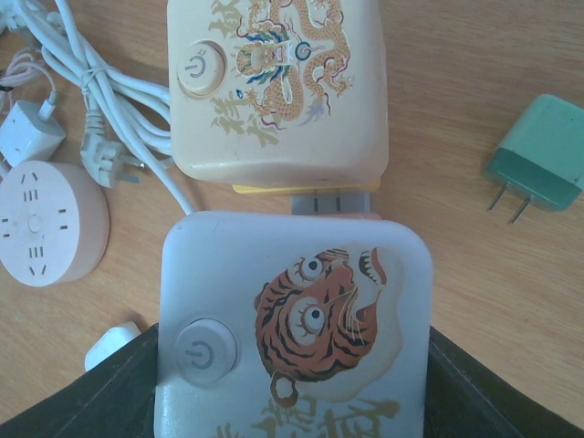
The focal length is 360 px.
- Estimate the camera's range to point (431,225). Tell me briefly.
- Measured from the camera, point (431,225) is 21.1 centimetres away.
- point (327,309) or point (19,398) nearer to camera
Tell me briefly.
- Between point (327,309) and point (19,398), the one closer to the camera is point (327,309).
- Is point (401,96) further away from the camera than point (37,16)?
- no
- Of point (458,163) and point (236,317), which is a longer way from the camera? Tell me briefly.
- Of point (458,163) and point (236,317), the more distant from the viewpoint is point (458,163).
